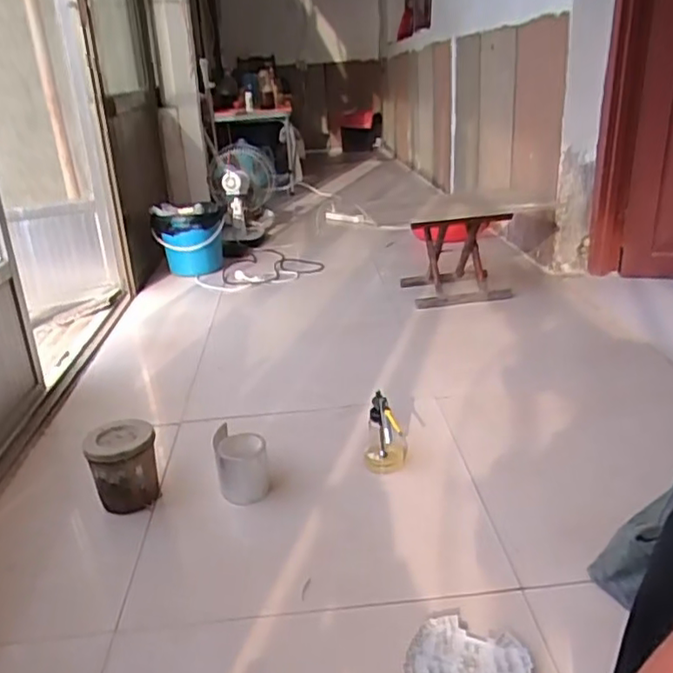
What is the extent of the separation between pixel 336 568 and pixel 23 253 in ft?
5.651

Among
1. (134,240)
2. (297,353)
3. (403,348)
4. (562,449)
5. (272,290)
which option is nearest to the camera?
(562,449)

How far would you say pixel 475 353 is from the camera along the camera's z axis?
161.2cm

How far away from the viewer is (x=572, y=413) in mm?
1334

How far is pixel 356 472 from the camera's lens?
1.196 m

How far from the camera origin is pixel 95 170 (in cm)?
229.6

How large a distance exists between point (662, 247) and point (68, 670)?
6.580ft

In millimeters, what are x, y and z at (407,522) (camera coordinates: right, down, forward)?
(120, 315, 1072)

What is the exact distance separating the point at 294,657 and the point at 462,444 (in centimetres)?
58.1

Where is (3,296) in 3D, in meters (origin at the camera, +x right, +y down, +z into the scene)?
(-0.754, -0.089, 1.429)

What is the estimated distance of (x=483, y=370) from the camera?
1.554 m

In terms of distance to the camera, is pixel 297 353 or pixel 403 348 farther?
pixel 297 353

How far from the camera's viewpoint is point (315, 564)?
969 mm

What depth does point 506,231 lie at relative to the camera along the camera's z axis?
7.954 feet

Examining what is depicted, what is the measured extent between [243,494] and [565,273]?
1330mm

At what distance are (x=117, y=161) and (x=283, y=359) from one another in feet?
3.686

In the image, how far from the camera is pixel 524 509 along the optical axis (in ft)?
3.585

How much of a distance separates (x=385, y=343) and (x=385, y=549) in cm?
94.2

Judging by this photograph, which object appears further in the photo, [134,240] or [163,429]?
[134,240]

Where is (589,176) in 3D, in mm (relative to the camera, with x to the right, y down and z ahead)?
(771, -488, 1924)

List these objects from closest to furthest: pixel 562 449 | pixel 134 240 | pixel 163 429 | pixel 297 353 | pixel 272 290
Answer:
pixel 562 449
pixel 163 429
pixel 297 353
pixel 272 290
pixel 134 240

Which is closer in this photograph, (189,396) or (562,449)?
(562,449)

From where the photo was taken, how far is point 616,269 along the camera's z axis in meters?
2.077
